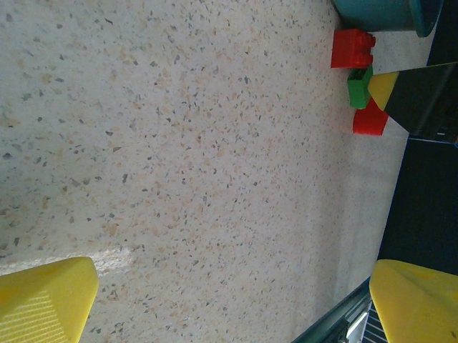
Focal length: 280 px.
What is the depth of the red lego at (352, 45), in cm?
23.7
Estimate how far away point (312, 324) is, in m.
0.376
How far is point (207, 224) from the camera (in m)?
0.176
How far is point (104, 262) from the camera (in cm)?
12.8
